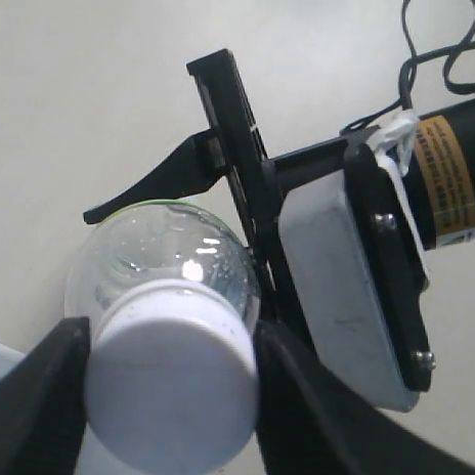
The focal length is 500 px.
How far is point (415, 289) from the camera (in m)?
0.153
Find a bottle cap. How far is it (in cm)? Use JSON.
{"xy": [187, 417], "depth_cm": 7.9}
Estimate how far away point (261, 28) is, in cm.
43.8
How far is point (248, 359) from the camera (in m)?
0.102
